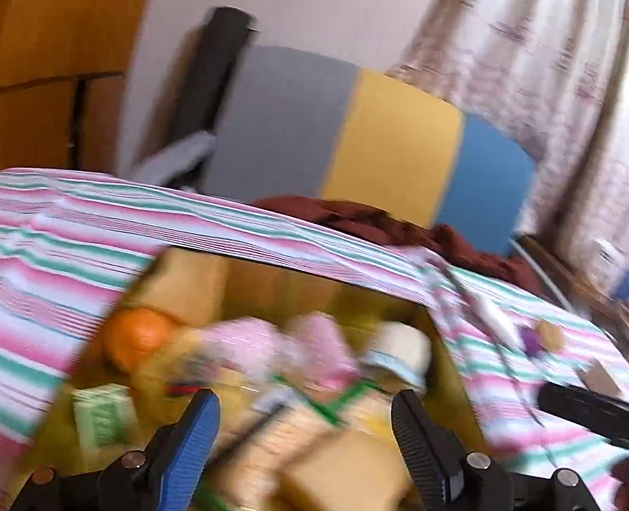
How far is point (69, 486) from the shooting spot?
0.051 m

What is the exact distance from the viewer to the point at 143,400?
0.563 ft

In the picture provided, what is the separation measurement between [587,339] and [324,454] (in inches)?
31.57

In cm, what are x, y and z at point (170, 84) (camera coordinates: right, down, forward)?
(-56.5, -71.5, 111.9)

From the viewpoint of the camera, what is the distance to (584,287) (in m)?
1.005

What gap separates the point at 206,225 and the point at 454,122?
944 mm

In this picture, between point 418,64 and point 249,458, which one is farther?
point 418,64

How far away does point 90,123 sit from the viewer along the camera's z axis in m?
0.913

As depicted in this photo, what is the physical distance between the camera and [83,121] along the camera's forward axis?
33.96 inches

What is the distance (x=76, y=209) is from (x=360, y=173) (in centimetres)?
81.7

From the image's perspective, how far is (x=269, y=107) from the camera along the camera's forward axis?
94.8 centimetres

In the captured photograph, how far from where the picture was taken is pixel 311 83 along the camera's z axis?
3.090 ft

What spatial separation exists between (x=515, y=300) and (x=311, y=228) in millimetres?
429

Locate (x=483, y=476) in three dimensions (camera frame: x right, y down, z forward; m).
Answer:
(0.041, 0.050, 0.058)

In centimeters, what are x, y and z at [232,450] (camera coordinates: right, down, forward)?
(-4.6, 10.7, 15.6)

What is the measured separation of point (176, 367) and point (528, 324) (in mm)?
601

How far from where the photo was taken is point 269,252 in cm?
41.6

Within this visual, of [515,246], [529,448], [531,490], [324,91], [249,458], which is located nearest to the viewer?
[531,490]

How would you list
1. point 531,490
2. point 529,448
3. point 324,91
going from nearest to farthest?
point 531,490
point 529,448
point 324,91

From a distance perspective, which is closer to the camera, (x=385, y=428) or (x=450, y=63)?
(x=385, y=428)

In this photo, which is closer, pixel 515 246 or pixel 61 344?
pixel 61 344

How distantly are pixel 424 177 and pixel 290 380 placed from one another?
3.116ft

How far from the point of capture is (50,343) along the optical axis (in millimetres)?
198
